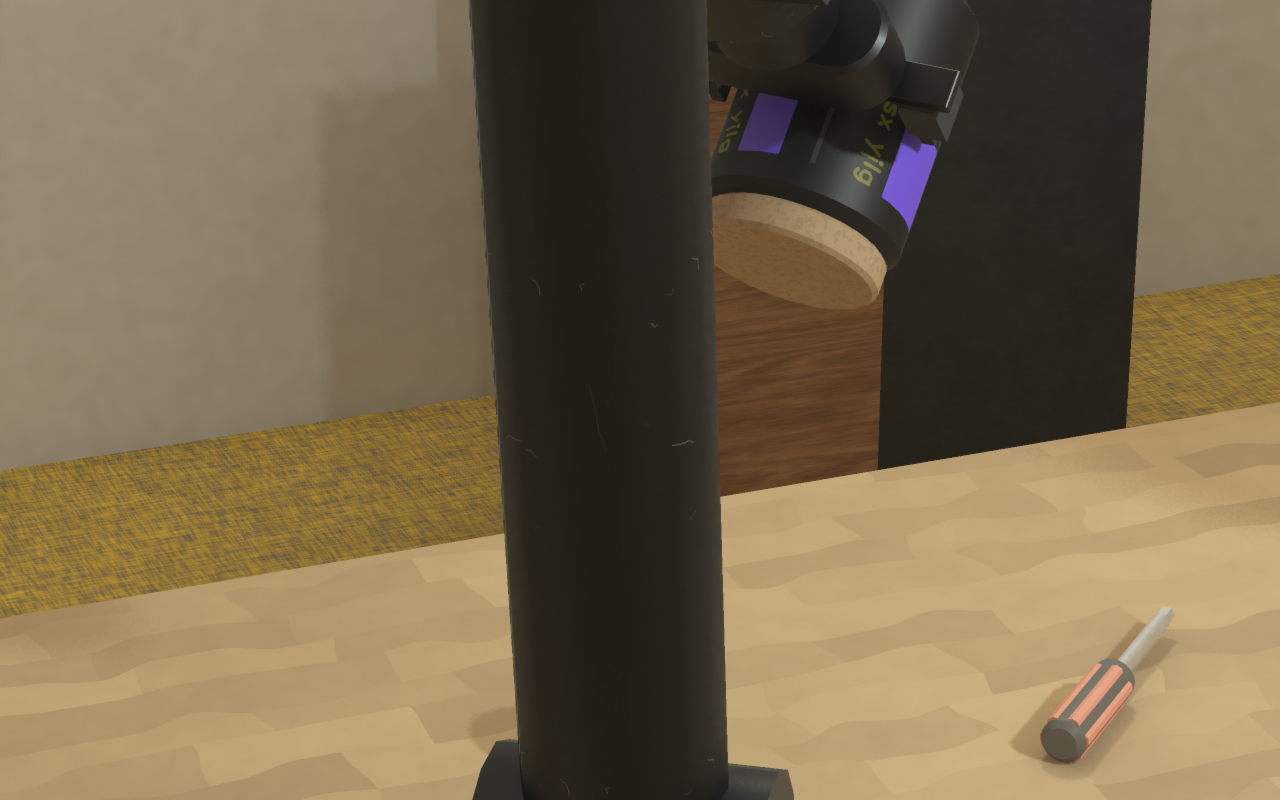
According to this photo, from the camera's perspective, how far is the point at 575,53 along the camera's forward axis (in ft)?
3.493

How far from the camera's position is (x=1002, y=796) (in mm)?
1720

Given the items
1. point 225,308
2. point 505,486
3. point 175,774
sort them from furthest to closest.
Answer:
point 225,308 → point 175,774 → point 505,486

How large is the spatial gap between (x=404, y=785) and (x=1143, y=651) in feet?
1.231

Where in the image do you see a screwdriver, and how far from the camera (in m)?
[1098,697], 1.765 m

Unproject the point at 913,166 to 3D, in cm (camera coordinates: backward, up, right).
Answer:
(-153.3, 9.6, 11.3)

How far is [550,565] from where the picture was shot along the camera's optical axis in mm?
1169

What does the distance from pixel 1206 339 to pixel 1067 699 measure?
3.011 m

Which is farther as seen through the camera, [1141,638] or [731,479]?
[731,479]

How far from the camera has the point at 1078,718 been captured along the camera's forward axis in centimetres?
174.4

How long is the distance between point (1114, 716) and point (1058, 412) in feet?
7.400

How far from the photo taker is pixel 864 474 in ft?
6.764

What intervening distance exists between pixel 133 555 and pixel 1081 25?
1.184 meters

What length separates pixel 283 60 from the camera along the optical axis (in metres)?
4.271

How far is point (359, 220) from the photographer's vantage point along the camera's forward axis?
4382mm

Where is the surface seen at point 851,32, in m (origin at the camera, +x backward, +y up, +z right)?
(-1.462, 0.144, 0.083)

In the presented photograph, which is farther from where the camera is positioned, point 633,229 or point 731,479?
point 731,479

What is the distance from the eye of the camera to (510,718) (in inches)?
70.44
